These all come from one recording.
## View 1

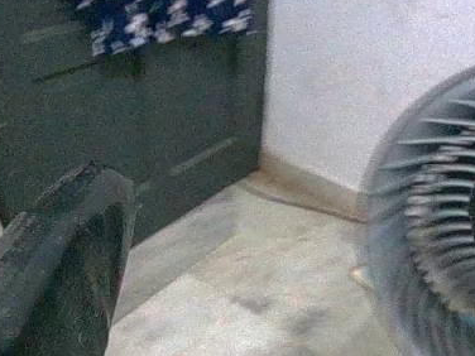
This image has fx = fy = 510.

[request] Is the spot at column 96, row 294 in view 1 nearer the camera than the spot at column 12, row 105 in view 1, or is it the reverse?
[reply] the spot at column 96, row 294 in view 1
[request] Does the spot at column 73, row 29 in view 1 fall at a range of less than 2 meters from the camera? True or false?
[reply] true
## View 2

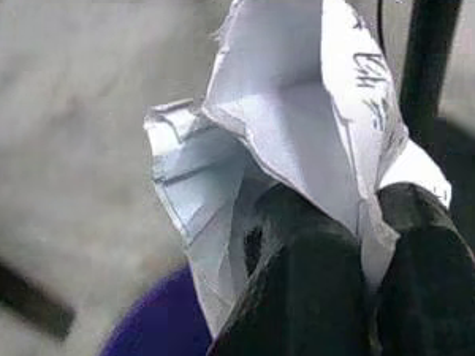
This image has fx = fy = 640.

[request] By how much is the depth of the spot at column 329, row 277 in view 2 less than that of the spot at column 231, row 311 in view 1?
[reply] 1.050 meters
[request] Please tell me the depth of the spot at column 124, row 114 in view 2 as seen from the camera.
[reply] 0.894 meters
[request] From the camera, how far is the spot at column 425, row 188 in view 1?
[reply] 0.341 meters
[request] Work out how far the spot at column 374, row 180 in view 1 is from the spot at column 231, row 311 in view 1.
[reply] 0.817 meters
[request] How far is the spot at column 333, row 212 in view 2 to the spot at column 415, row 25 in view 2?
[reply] 0.444 meters
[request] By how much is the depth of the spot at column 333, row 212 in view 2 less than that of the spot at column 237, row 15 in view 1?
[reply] 1.024 meters
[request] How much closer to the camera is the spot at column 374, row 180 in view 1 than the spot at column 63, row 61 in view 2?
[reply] 0.583 meters
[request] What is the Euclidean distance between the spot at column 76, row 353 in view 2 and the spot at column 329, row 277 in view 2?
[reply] 0.766 meters
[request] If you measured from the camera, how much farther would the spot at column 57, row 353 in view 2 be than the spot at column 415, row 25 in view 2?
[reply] 0.297 meters
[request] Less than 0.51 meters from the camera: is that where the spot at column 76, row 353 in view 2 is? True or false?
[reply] false
